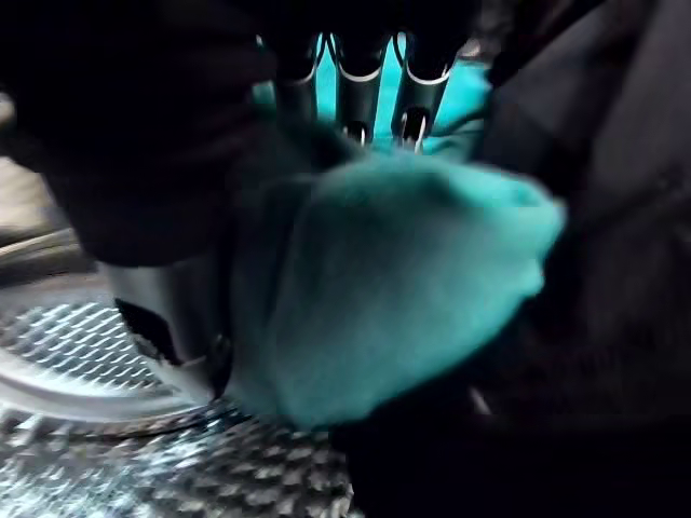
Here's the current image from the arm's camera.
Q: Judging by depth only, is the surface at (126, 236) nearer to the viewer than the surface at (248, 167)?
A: yes
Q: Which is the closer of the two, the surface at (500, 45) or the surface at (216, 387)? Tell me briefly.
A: I'd say the surface at (216, 387).
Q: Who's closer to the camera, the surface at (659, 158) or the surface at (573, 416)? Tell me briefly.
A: It looks like the surface at (573, 416) is nearer.
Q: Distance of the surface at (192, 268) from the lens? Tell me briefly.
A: I'd say 5.6 centimetres.
